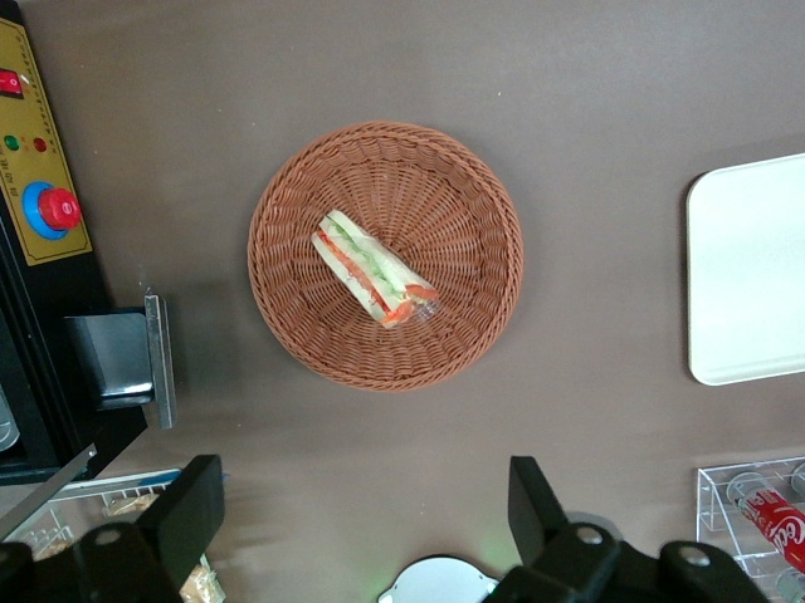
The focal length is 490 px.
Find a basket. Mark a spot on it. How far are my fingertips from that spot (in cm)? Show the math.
Where the fingertips would meet: at (369, 464), depth ≈ 16.3 cm
Basket: at (466, 214), depth ≈ 54.2 cm
Ahead = object depth - fingertip depth = 54.2 - 16.3 = 37.9 cm
Right of the fingertips ≈ 7.9 cm
Down from the fingertips ≈ -15.7 cm
Straight-line distance = √(ahead² + right² + down²) = √(37.9² + 7.9² + (-15.7)²) = 41.8 cm
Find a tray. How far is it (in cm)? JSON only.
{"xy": [749, 278], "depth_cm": 56.9}
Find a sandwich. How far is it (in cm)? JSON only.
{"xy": [372, 270], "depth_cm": 47.7}
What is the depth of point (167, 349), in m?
0.525
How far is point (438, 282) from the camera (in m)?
0.564
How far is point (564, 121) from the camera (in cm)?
52.3
